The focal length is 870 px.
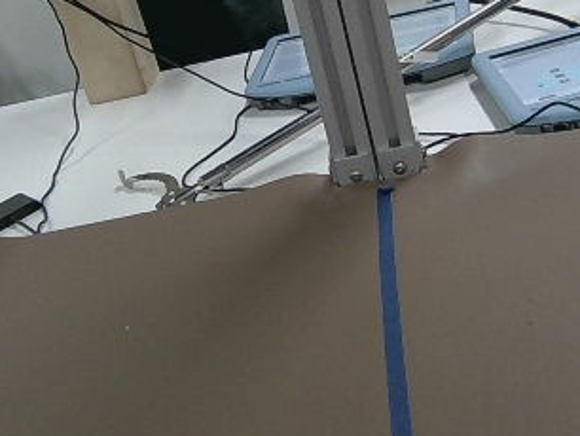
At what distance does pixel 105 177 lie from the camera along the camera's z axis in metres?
1.070

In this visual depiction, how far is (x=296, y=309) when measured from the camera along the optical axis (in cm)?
54.2

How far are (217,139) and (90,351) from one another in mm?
556

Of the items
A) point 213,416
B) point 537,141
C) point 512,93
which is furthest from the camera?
point 512,93

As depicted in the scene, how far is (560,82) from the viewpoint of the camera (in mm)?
912

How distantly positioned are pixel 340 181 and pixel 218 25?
1002 mm

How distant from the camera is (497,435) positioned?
1.366ft

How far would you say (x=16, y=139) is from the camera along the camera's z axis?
1277mm

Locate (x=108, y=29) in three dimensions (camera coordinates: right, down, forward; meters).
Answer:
(-0.262, -0.273, 1.247)

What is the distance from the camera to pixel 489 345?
1.538 feet

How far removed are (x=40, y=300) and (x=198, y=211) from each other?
0.135 m

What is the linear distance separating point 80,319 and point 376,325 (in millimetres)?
208

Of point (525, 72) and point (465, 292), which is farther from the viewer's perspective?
point (525, 72)

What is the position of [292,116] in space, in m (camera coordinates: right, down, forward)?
(0.004, -0.127, 1.087)

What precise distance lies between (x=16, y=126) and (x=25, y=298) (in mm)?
753

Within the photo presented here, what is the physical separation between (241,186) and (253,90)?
231 mm

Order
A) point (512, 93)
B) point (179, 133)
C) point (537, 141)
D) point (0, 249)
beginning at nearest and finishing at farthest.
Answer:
point (537, 141) → point (0, 249) → point (512, 93) → point (179, 133)

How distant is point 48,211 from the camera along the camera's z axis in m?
1.026

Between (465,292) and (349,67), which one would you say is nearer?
(465,292)

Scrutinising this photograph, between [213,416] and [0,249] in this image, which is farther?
[0,249]

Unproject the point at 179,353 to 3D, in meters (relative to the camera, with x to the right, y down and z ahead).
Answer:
(-0.066, 0.080, 0.535)

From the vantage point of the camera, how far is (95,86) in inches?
50.97

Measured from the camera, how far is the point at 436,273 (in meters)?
0.536
